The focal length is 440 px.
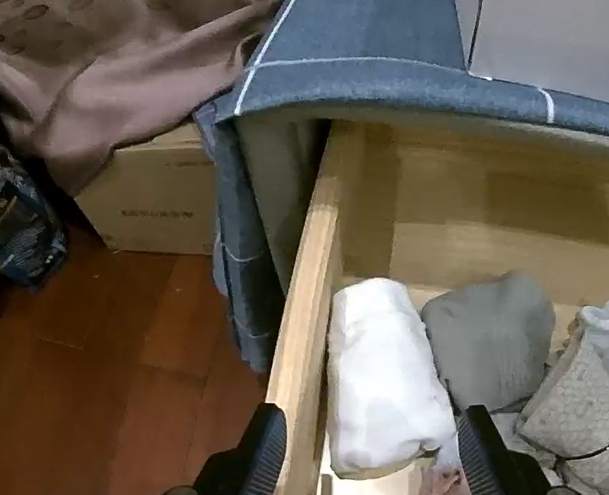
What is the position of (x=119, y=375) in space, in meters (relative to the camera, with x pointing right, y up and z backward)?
(-0.290, -0.186, -0.612)

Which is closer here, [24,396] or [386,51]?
[386,51]

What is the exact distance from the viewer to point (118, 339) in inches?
25.50

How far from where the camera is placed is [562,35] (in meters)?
0.143

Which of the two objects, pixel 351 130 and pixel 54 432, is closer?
pixel 351 130

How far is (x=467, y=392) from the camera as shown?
0.203 meters

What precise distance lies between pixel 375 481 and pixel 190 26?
0.587 metres

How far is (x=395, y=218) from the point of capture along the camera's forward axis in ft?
1.018

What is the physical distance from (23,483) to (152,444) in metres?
0.261

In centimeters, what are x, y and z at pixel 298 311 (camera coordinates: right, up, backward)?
(-0.3, -2.9, -19.5)

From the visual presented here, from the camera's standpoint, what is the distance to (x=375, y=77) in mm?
171

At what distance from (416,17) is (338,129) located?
85mm

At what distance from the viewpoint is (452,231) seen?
0.301 m

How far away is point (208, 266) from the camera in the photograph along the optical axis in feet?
2.319

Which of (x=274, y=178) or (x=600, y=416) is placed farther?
(x=274, y=178)

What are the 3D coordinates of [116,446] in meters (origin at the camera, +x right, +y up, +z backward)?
(-0.282, -0.275, -0.546)

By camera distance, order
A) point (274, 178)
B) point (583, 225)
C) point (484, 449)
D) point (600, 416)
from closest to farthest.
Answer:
point (484, 449) < point (600, 416) < point (274, 178) < point (583, 225)

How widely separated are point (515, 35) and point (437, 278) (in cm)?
17.1

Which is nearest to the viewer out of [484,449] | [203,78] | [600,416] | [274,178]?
[484,449]

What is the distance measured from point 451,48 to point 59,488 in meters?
0.709

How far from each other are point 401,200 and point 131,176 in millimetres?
394

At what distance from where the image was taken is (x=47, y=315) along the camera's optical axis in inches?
27.26

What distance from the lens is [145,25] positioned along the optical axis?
0.548 m
